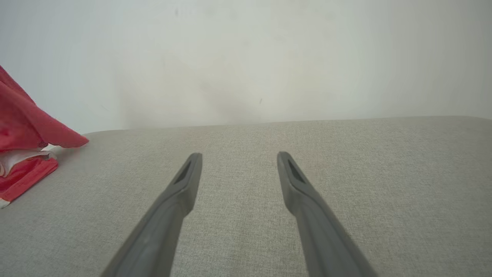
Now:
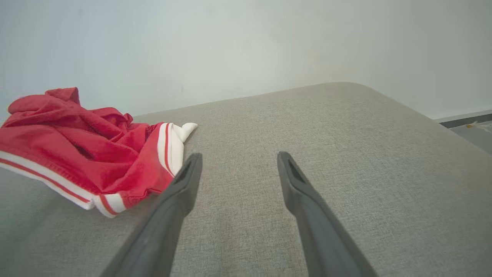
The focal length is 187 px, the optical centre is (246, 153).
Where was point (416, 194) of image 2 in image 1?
out of view
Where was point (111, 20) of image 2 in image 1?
[206, 24]
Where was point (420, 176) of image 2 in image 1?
out of view
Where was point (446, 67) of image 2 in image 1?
out of view
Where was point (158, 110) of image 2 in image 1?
[234, 118]
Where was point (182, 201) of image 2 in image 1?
on the gripper
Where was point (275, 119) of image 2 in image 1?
[405, 170]
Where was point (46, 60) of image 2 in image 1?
[140, 59]
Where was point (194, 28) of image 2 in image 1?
[290, 35]
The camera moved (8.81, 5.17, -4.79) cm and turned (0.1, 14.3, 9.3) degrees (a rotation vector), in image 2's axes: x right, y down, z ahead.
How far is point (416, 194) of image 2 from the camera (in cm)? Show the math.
Same point in image 1: out of view, so can't triangulate
Estimated depth ≈ 17.7 cm
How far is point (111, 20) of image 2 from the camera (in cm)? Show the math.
Same point in image 1: (206, 24)
Lens distortion: too large to triangulate
Estimated depth ≈ 46.8 cm
